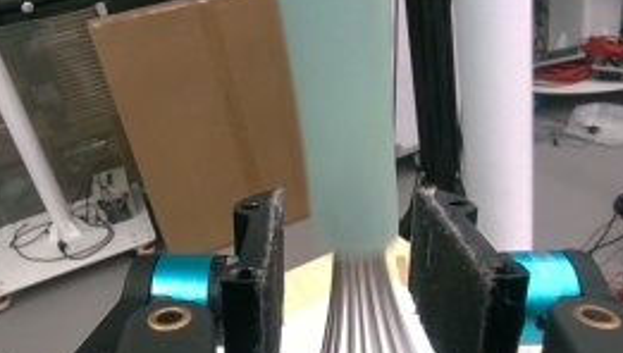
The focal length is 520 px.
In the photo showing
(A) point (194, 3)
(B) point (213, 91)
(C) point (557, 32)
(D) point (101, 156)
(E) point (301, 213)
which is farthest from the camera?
(C) point (557, 32)

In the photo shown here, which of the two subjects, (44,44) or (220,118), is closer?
(220,118)

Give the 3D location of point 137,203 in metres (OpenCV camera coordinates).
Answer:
(-0.767, 0.122, 2.258)

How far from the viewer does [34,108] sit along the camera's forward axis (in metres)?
2.23

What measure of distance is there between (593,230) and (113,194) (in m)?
1.83

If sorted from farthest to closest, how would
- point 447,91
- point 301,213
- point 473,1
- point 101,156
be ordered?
point 101,156
point 301,213
point 447,91
point 473,1

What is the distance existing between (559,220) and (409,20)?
934 mm

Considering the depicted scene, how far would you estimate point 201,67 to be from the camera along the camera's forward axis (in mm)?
1748

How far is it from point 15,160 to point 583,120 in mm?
2571

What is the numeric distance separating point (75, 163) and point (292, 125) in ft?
3.62

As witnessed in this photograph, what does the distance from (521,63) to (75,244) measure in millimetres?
2185

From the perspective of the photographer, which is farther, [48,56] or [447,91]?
[48,56]

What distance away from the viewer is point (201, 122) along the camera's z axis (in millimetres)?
1815

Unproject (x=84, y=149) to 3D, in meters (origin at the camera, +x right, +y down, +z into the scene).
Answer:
(-1.041, -0.125, 2.363)

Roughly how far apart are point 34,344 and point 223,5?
4.174 feet

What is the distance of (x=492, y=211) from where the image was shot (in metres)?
0.15

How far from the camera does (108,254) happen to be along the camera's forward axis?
1952 millimetres

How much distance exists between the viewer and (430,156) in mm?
1435

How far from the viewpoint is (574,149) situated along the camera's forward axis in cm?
219.1

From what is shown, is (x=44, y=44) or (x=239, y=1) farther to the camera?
(x=44, y=44)

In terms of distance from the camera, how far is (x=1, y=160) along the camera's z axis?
230.9 cm

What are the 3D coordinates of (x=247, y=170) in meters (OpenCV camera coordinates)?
(-0.241, -0.020, 1.936)

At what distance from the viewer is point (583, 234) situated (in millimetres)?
1663
